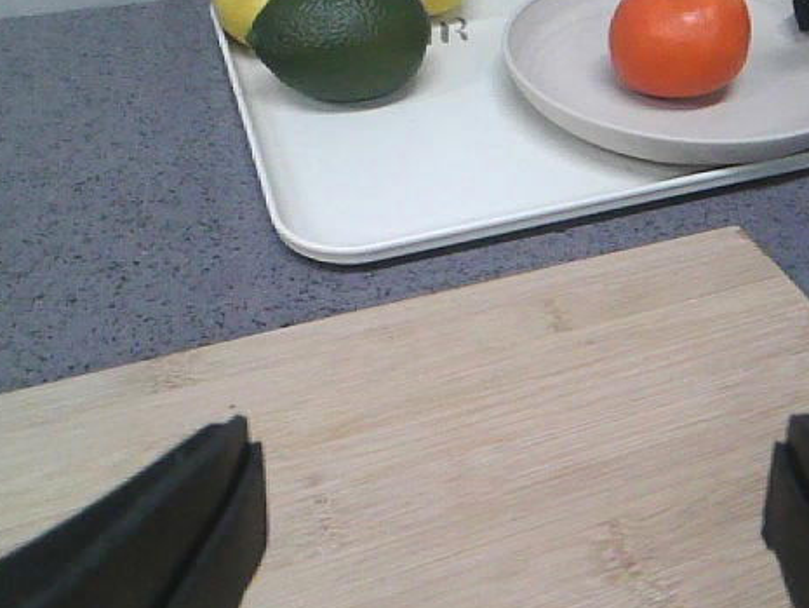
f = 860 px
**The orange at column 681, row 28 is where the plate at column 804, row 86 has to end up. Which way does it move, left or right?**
left

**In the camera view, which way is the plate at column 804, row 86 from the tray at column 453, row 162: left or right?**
right

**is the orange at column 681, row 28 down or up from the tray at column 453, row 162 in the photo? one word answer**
up

